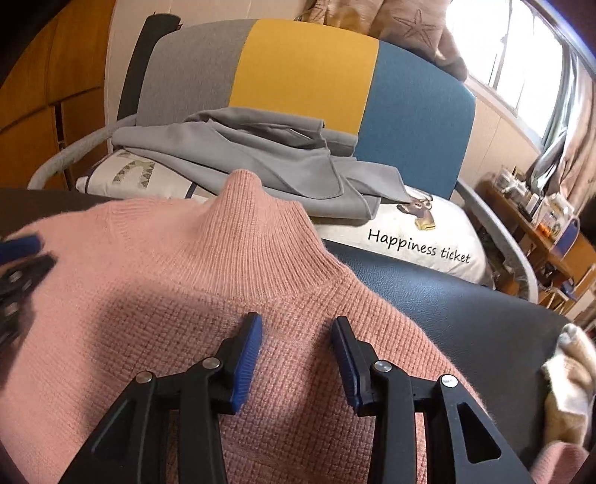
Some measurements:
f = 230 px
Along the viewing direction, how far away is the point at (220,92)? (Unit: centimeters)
Estimated at 49.4cm.
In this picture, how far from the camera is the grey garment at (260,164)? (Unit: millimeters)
Somewhere near 409mm.
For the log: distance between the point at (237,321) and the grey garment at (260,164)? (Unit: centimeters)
37.0cm
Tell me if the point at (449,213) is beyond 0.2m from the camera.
Yes.
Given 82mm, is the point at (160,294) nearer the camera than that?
No.
